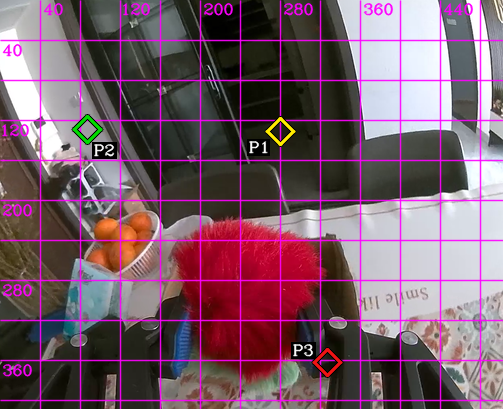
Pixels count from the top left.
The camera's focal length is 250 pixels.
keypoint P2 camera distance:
1.46 metres
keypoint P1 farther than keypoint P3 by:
2.88 metres
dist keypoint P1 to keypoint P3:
3.05 metres
